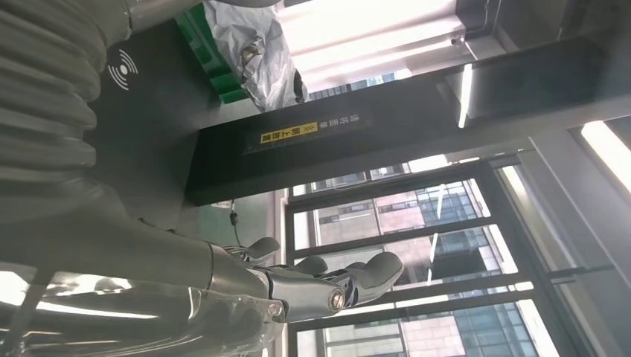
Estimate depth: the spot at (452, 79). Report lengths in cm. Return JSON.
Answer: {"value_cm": 47.7}
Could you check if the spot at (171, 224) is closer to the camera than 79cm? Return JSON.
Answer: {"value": true}
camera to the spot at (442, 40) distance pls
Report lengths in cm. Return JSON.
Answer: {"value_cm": 339.0}
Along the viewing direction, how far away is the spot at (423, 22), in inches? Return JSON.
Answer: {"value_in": 132.5}
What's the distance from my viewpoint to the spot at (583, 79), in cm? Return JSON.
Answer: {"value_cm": 41.7}
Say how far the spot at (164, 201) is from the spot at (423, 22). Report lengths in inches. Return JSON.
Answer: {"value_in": 144.4}
